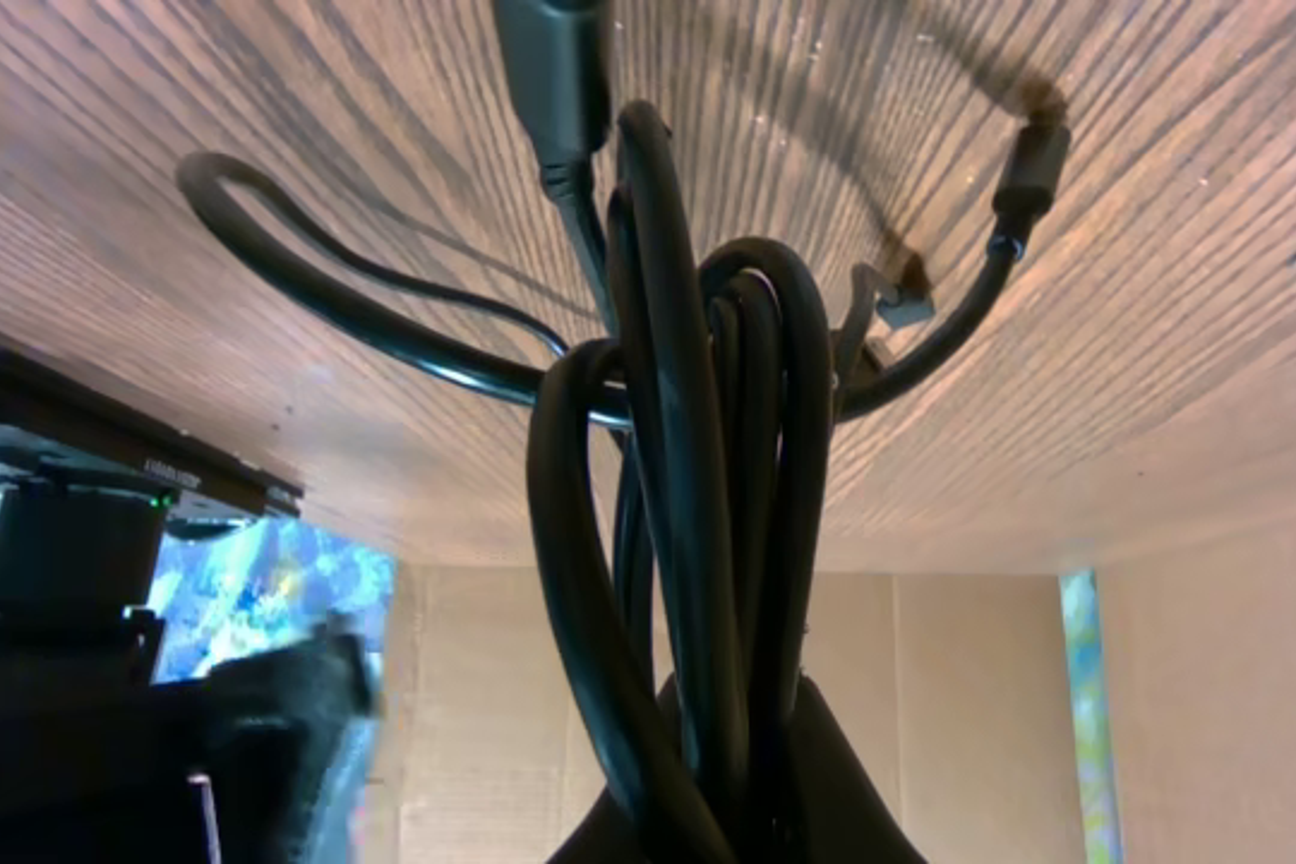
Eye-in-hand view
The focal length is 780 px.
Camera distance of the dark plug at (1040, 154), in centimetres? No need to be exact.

about 17cm

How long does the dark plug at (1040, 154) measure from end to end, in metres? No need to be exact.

about 0.03m

